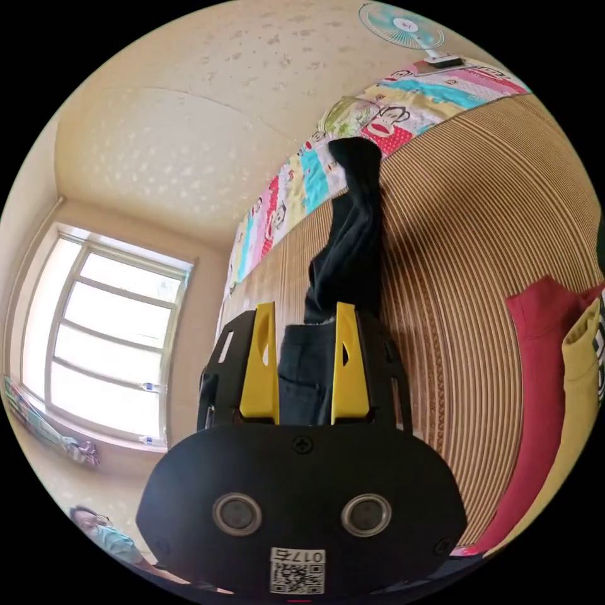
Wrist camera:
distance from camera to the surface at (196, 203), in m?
1.219m.

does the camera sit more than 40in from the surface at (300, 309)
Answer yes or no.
No.

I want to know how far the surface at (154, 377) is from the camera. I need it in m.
1.177m.

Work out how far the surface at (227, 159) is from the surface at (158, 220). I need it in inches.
39.4in.

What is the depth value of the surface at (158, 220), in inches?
50.1in.

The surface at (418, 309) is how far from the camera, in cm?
23.9cm.

